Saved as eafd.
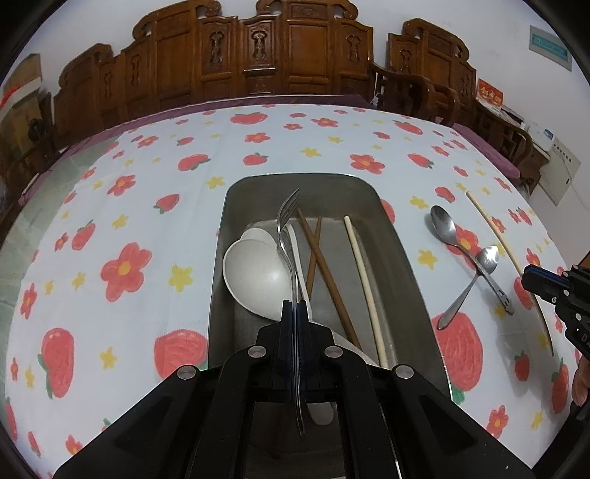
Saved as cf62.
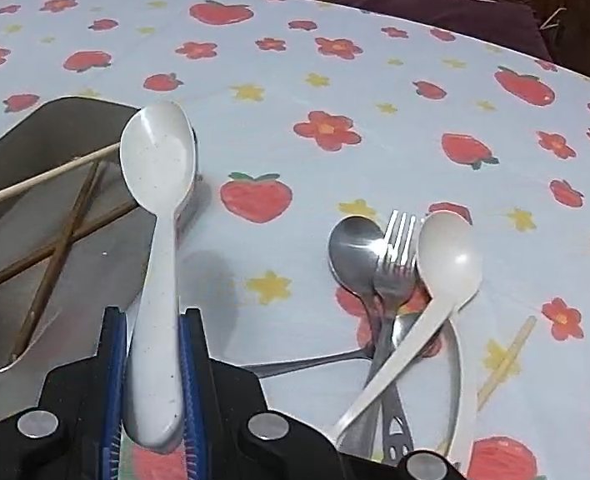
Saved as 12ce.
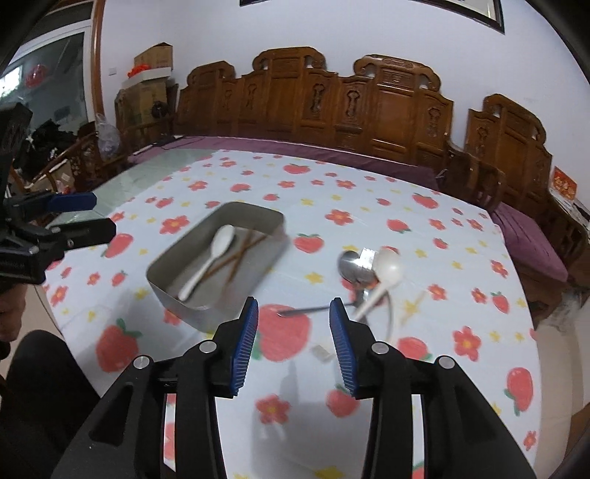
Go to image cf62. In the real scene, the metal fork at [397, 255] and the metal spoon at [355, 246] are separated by three centimetres, point to point.
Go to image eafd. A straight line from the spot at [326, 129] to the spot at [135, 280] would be forty centimetres long.
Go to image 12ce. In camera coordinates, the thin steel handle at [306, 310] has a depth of twenty-nine centimetres.
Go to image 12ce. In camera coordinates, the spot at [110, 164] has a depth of one hundred thirty centimetres.
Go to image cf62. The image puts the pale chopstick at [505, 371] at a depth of twenty-eight centimetres.
